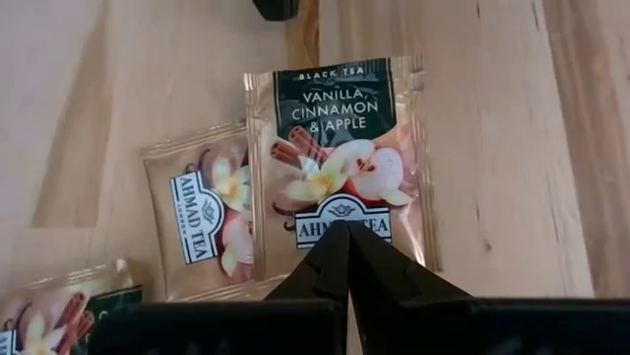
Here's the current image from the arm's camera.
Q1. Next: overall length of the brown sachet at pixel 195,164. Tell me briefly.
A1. Looks like 56 mm.

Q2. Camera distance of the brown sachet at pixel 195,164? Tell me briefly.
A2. Approximately 114 mm.

